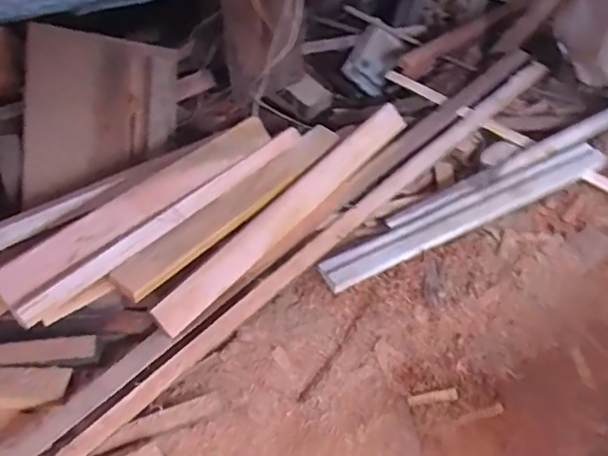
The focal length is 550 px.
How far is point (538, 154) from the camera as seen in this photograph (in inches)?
73.29

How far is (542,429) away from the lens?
134.2 centimetres

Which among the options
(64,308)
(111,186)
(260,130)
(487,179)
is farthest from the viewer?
(487,179)

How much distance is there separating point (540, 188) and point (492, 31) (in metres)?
0.86

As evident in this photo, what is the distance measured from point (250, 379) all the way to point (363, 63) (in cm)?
126.0

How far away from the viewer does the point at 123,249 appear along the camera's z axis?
1366mm

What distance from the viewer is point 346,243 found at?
1.66 metres

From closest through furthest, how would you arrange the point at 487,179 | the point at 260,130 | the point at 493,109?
the point at 260,130, the point at 487,179, the point at 493,109

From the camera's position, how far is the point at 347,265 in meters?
1.63

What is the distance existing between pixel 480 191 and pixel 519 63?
695mm

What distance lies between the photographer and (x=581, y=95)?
2.03 meters

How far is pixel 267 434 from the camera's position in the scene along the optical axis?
1375 mm

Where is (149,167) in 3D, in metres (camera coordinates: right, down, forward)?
(-0.418, -0.163, 1.491)

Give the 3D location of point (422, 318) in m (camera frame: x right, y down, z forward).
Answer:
(0.327, 0.249, 1.533)

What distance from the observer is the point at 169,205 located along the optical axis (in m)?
1.44

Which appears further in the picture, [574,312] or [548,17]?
[548,17]

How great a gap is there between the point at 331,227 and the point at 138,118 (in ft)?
2.20

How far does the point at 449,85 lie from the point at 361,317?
1109 millimetres

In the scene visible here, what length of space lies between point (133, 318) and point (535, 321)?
1.09 meters

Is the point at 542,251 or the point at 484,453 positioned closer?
the point at 484,453

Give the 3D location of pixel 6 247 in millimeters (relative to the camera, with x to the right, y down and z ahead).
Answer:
(-710, 47, 1320)

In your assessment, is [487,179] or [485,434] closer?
[485,434]

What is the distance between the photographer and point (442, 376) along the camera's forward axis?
1428mm
